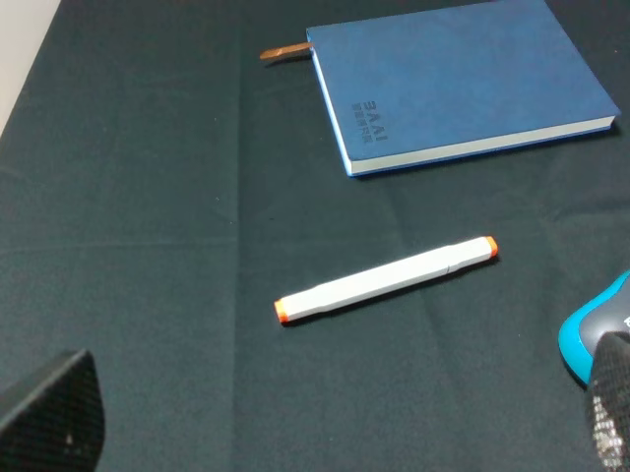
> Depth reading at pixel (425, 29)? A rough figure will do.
0.50 metres.
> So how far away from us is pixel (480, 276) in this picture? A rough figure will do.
0.39 metres.
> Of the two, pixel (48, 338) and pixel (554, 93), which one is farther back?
Pixel (554, 93).
